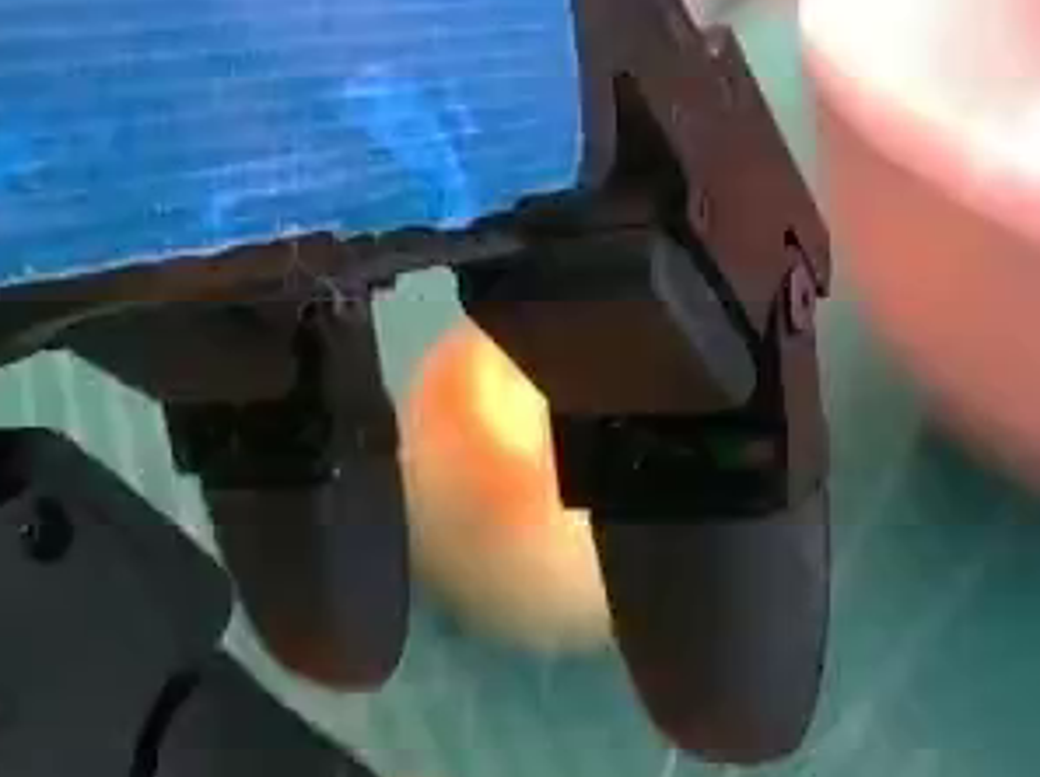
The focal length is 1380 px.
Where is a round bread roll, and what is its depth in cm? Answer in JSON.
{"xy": [502, 551], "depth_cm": 26.2}
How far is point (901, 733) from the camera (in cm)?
26.3
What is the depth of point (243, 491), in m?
0.156
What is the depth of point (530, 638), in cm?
27.7
